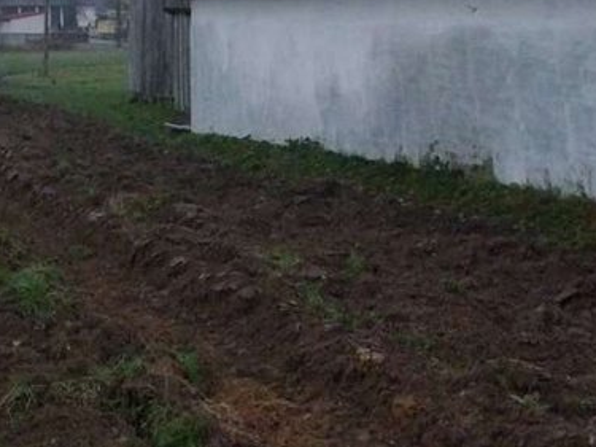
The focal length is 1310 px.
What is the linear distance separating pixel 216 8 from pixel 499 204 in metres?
10.8

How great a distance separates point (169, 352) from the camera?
8399mm

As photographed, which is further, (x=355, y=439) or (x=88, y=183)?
(x=88, y=183)

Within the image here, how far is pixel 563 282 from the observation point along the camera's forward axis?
1068 centimetres

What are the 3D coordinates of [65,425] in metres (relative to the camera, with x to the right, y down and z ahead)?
(-1.20, 1.05, 6.82)

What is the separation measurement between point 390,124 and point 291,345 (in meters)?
9.40

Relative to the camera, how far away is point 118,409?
715 cm

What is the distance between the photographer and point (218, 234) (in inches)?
490

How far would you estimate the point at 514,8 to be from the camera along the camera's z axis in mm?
14796

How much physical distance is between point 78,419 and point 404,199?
894 centimetres

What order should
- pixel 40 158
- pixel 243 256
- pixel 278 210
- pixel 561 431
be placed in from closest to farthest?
pixel 561 431
pixel 243 256
pixel 278 210
pixel 40 158

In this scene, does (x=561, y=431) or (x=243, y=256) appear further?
(x=243, y=256)

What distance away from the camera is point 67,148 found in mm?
20996

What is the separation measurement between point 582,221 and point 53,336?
6.37 m

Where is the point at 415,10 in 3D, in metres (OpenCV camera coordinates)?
(1.49, -2.71, 16.81)

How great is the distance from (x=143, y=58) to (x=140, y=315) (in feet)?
74.8

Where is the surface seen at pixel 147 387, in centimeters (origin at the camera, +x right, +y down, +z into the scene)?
(-84, 91, 734)

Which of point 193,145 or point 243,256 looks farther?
point 193,145

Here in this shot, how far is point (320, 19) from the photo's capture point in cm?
1961

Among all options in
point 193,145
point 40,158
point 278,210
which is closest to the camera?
point 278,210

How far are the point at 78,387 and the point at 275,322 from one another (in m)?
2.05

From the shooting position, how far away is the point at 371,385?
7.71m

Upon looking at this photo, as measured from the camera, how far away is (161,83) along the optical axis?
102 ft
